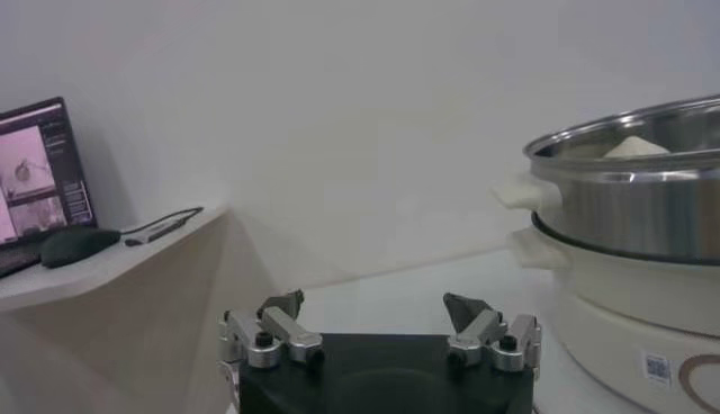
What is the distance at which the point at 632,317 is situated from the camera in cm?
29.4

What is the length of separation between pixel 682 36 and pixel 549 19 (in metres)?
0.206

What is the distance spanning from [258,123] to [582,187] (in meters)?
0.559

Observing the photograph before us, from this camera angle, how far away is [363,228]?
714 millimetres

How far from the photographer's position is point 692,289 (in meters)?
0.250

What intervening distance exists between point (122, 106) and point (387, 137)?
1.696 feet

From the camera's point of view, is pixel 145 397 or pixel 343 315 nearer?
pixel 343 315

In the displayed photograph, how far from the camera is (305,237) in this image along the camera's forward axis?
73.1 centimetres

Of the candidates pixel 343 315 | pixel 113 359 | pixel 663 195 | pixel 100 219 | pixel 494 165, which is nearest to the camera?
pixel 663 195

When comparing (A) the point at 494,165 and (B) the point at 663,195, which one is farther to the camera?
(A) the point at 494,165

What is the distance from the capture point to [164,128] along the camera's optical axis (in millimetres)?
711

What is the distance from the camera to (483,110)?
64.2 centimetres

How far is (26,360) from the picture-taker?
34.56 inches

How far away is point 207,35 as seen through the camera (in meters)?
0.661

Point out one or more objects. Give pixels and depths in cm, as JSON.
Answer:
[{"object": "mouse", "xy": [79, 242], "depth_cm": 52.2}, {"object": "laptop", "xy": [41, 169], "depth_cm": 70.1}]

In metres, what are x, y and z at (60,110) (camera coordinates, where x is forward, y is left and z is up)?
(0.682, 0.562, 0.182)

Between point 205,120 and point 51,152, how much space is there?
0.299 meters

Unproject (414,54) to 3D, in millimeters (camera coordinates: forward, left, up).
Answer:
(632, -90, 264)
